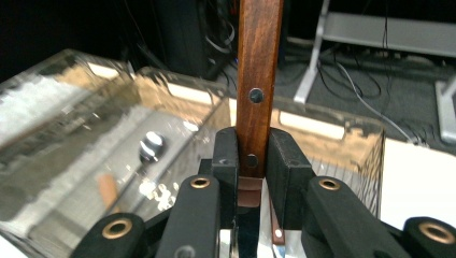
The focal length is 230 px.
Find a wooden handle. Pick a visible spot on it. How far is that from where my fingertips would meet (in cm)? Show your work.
Where the fingertips would meet: pixel (246, 142), depth ~ 11.2 cm
Wooden handle: pixel (260, 19), depth ~ 7.3 cm
Ahead = object depth - fingertip depth = 7.3 - 11.2 = -3.9 cm
Right of the fingertips ~ 0.2 cm
Down from the fingertips ~ -4.1 cm
Straight-line distance = sqrt(ahead**2 + right**2 + down**2) = sqrt((-3.9)**2 + 0.2**2 + (-4.1)**2) = 5.7 cm
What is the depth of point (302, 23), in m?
1.75
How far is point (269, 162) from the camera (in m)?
0.09
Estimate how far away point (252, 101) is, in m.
0.08
